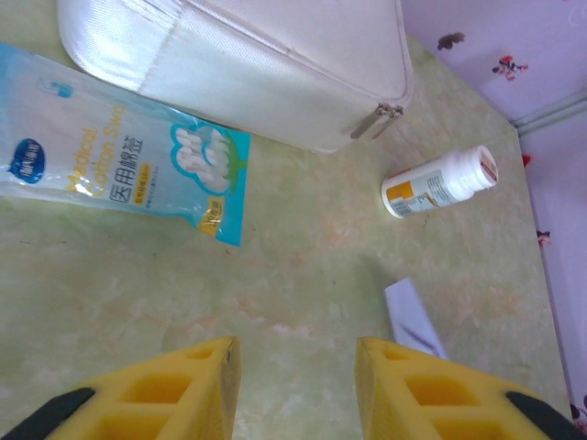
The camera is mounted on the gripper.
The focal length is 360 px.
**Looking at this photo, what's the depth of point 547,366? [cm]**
55.5 cm

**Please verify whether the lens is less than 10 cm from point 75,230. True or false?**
false

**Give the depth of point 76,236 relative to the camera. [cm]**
20.7 cm

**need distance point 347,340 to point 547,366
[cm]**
44.0 cm

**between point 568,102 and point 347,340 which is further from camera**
point 568,102

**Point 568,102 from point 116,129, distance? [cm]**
82.1 cm

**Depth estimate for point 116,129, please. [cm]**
22.0 cm

